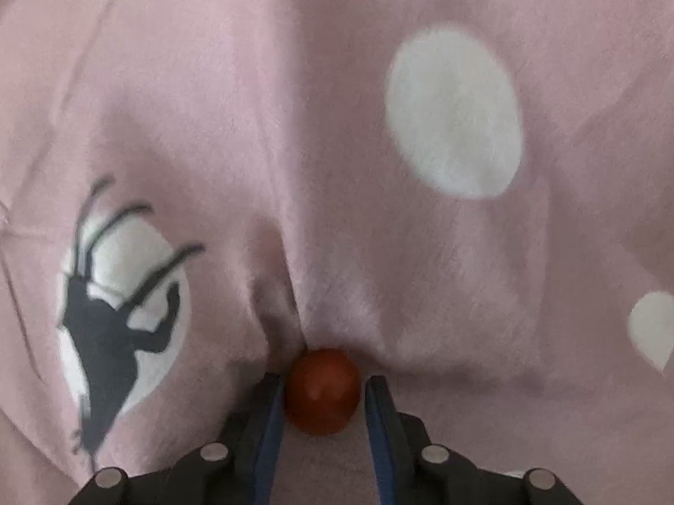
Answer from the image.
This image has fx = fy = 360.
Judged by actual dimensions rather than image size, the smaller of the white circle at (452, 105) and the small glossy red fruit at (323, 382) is the small glossy red fruit.
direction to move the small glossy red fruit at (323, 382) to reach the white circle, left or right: right
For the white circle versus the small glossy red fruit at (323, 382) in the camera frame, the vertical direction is up.
